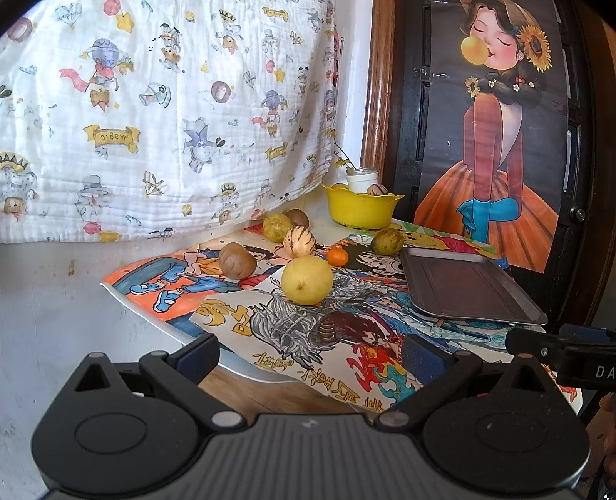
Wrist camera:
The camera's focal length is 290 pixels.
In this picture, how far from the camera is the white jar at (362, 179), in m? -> about 0.673 metres
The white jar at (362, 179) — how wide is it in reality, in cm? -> about 7.8 centimetres
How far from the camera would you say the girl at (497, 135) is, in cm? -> about 79.7 centimetres
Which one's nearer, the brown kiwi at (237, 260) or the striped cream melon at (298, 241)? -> the brown kiwi
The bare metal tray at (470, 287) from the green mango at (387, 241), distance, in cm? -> about 17.3 centimetres
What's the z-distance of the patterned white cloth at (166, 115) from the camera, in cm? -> about 28.0 centimetres
